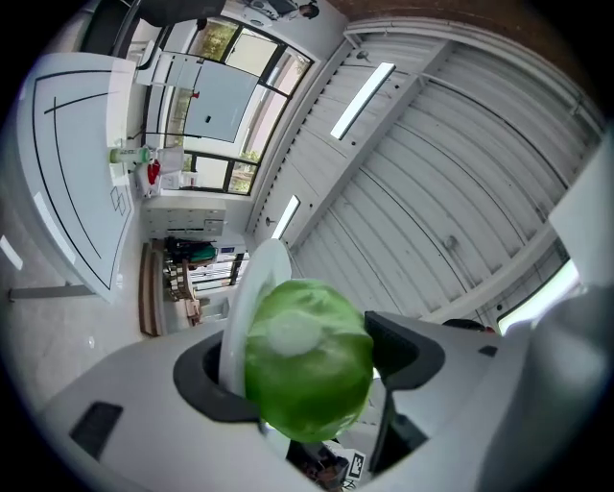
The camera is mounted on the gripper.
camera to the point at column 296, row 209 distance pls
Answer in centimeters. 217.3 cm
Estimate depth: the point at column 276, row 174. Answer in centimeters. 323.2 cm
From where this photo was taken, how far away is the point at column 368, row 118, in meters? 1.473 m
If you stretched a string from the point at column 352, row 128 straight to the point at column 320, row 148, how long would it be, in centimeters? 63.4 cm
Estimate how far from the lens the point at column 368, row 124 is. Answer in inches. 58.7 in
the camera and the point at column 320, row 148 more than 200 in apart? nope
